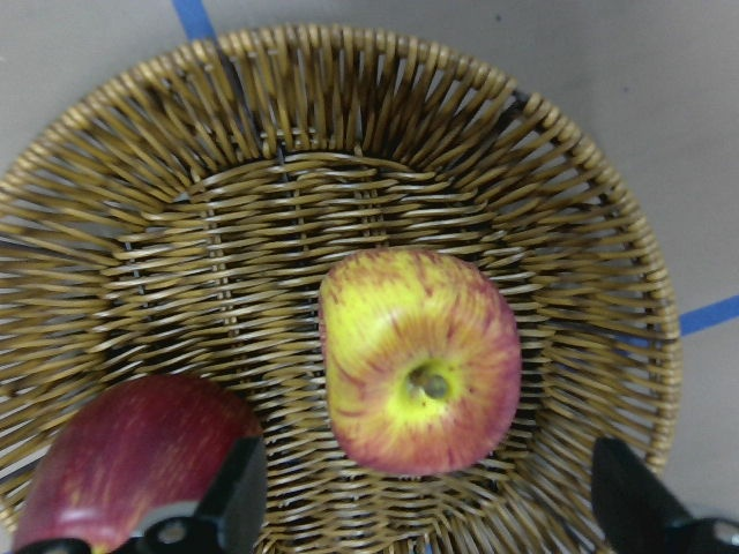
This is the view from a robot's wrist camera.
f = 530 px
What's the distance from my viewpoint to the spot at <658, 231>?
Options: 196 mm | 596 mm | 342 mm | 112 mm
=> 196 mm
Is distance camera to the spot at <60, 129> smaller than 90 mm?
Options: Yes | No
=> No
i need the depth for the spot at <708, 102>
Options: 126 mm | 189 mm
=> 189 mm
